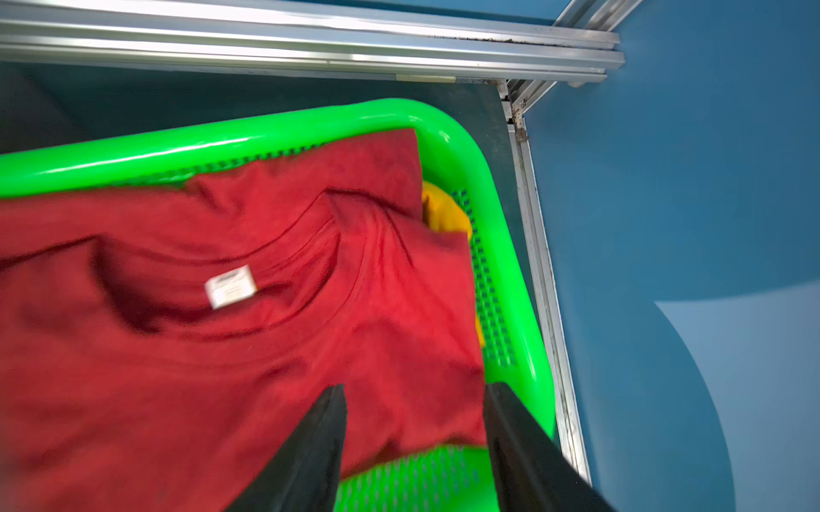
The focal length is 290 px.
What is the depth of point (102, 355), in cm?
16.7
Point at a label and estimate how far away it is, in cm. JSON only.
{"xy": [232, 286], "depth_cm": 19.3}
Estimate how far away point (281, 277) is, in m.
0.201
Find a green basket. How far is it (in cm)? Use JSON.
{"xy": [442, 478], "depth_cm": 20.5}
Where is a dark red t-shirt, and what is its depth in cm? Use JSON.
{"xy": [158, 393], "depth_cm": 17.9}
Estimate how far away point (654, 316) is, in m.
0.265
